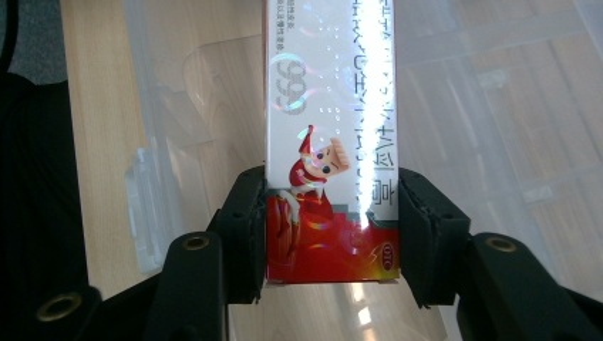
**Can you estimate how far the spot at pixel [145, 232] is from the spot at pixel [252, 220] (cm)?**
approximately 20.3 centimeters

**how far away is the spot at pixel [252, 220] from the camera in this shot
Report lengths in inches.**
approximately 3.1 inches

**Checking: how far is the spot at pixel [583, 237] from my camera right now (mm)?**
approximately 278 millimeters

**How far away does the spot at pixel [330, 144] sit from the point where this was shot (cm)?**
approximately 9.4 centimeters

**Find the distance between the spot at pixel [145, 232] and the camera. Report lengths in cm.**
approximately 24.5 centimeters

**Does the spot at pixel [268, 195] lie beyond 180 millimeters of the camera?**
nope

